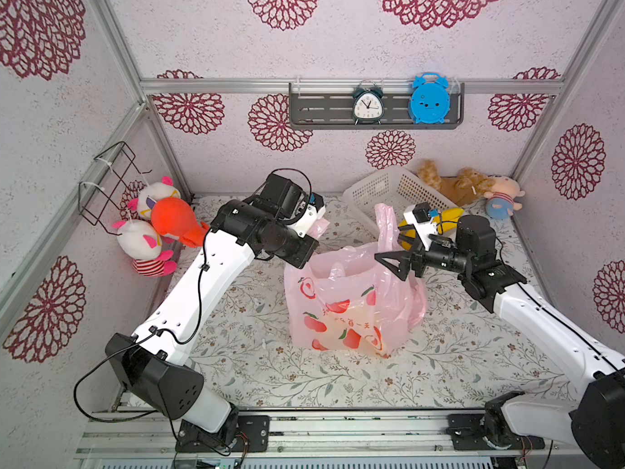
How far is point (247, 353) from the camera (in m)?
0.874
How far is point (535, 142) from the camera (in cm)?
107.8
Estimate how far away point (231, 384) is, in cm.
82.9
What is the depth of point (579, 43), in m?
0.870
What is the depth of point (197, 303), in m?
0.440
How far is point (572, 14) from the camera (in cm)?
82.7
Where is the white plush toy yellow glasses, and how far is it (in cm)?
(154, 192), 97.2 cm
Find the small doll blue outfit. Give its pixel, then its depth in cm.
(500, 204), 112.3 cm
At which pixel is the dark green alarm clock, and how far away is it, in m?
(368, 106), 0.918 m
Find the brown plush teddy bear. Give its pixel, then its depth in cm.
(470, 184), 109.3 cm
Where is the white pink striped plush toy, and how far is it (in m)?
(138, 239), 0.839 m
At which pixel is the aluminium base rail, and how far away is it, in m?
(119, 438), 0.762 m
